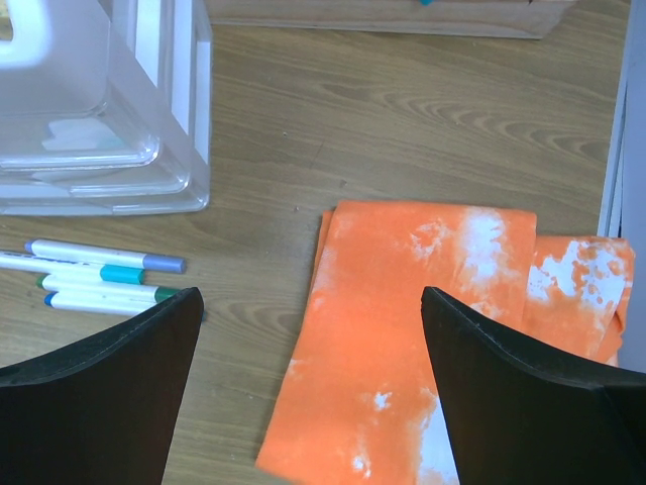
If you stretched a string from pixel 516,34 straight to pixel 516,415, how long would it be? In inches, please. 15.9
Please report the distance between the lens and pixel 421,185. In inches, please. 14.1
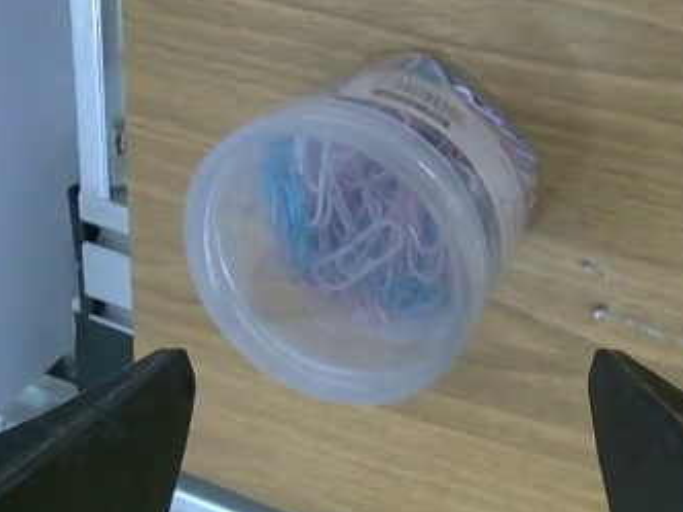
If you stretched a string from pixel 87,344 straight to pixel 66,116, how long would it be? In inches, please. 3.2
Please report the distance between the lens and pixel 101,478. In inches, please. 4.4
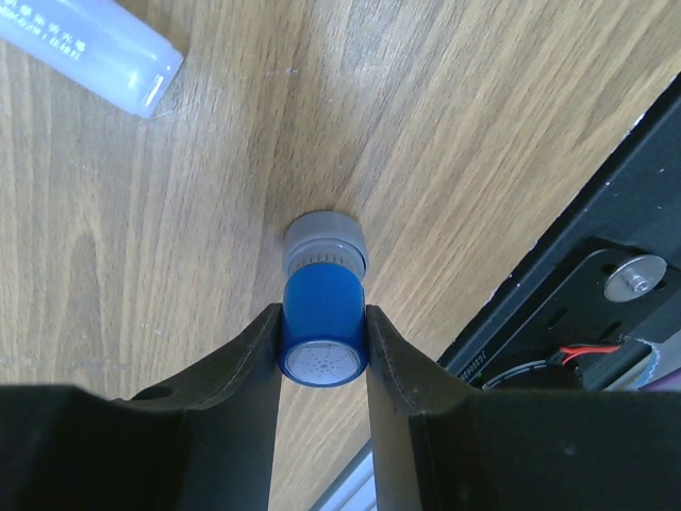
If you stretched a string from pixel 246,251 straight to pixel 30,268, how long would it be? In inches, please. 3.2
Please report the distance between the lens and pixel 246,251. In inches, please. 6.6
